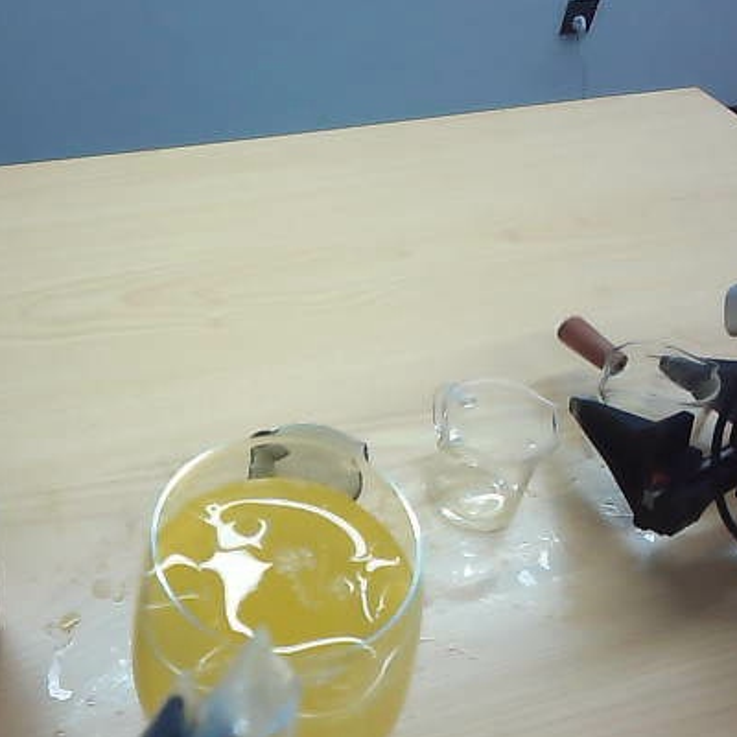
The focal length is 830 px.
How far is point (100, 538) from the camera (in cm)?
43.3
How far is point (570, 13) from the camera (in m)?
2.091
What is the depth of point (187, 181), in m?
0.684
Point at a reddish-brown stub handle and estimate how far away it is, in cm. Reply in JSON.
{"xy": [579, 334], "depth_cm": 52.4}
